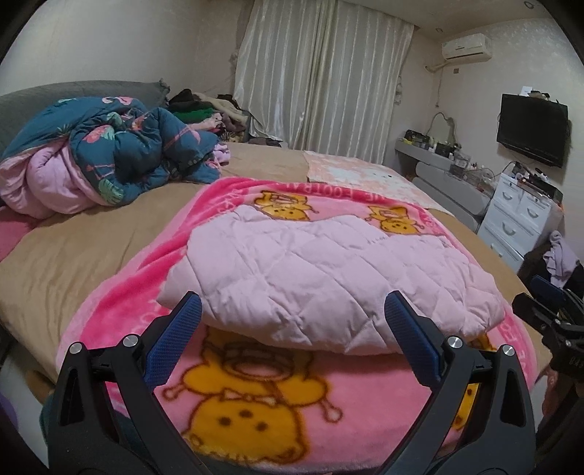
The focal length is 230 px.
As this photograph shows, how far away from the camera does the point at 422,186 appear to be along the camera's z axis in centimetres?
210.5

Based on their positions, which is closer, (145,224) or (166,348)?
(166,348)

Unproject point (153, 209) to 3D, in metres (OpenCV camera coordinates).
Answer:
(-0.447, -0.074, 0.626)

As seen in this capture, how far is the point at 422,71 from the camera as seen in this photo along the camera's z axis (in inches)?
84.90

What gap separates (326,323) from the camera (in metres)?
0.24

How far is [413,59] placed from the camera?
6.812 feet

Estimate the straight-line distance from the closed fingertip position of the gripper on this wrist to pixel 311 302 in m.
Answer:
0.13

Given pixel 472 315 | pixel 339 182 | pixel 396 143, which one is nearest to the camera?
pixel 472 315

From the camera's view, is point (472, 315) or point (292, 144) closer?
point (472, 315)

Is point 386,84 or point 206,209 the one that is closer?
point 206,209

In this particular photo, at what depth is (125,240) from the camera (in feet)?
1.53

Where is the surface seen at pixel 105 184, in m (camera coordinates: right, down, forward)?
(-0.605, -0.155, 0.532)

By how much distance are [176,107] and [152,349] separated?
7.786 feet

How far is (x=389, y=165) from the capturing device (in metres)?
2.91

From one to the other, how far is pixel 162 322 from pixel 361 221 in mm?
416

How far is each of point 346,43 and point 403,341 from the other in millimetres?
3196

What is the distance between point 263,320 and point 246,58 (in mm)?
3049

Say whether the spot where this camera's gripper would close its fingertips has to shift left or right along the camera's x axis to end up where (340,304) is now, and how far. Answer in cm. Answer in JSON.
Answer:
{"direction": "right", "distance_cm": 5.8}

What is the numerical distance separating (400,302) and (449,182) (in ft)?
7.16

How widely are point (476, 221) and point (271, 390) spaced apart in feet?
6.13

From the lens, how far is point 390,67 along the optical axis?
7.089ft

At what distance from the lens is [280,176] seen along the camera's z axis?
1052mm

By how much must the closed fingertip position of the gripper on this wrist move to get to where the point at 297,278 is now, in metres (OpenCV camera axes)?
(0.008, 0.021, 0.140)

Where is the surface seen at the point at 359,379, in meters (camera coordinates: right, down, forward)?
(0.092, 0.199, 0.247)

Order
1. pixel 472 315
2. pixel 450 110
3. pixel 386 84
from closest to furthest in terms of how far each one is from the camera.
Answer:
pixel 472 315, pixel 450 110, pixel 386 84

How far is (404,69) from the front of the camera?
2182mm

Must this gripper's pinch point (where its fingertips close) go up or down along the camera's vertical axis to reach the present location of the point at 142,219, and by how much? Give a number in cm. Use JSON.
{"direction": "up", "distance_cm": 7.5}
